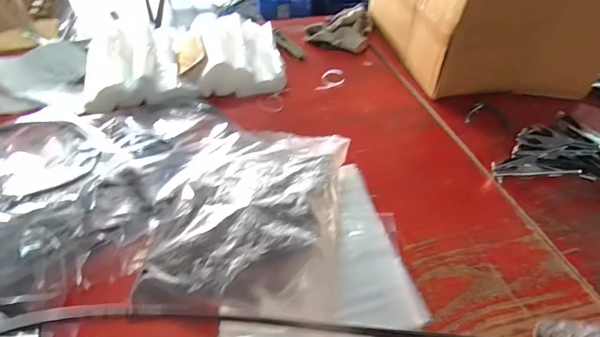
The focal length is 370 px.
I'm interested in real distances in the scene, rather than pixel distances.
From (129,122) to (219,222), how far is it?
33.7cm

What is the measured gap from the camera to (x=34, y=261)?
50.0 centimetres

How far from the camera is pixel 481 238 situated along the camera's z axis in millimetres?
606

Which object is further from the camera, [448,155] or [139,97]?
[139,97]

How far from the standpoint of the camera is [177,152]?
2.203 ft

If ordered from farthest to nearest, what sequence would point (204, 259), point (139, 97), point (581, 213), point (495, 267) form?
1. point (139, 97)
2. point (581, 213)
3. point (495, 267)
4. point (204, 259)

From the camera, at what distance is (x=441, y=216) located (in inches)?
25.06

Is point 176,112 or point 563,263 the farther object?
point 176,112

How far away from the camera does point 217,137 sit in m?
0.717

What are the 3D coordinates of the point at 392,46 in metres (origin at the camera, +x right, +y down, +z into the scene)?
(0.249, -0.328, 1.000)

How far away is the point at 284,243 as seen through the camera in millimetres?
502

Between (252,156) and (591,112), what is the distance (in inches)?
29.87

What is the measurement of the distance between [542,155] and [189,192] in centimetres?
64.1

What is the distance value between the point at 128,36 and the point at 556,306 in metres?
0.977

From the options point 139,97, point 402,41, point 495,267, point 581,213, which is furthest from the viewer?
point 402,41

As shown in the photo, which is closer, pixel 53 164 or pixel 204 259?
pixel 204 259

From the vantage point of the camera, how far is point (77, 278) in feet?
1.694

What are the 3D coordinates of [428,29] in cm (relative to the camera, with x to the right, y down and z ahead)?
(28.2, -30.7, 82.0)

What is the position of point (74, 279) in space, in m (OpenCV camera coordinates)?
(-0.311, 0.153, 0.514)

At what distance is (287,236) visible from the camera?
0.510m

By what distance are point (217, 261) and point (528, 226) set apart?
1.664 feet

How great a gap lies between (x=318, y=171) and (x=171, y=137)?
0.967 feet

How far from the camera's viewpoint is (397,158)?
69.9 centimetres
